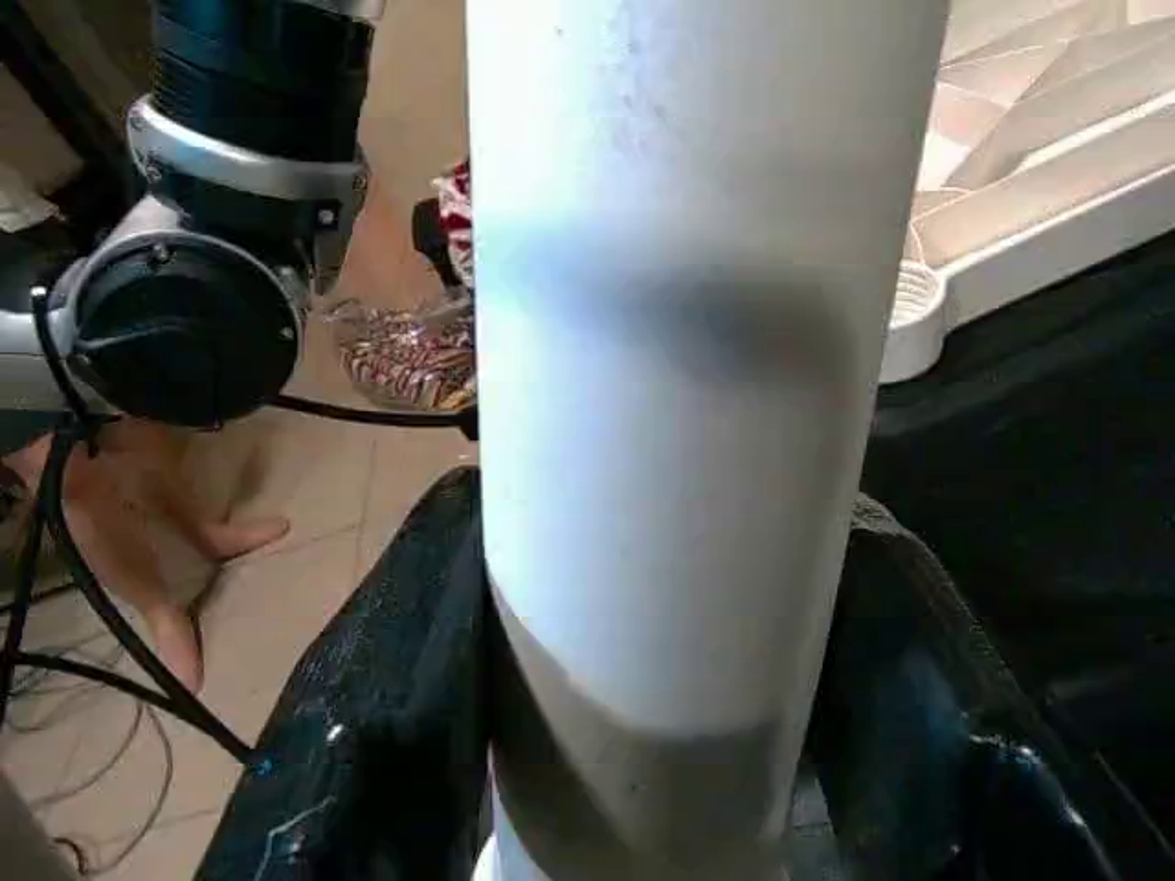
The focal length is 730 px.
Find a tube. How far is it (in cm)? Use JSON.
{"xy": [694, 166], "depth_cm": 5.5}
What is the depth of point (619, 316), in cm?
6.1
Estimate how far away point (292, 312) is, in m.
0.242
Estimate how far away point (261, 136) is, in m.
0.234
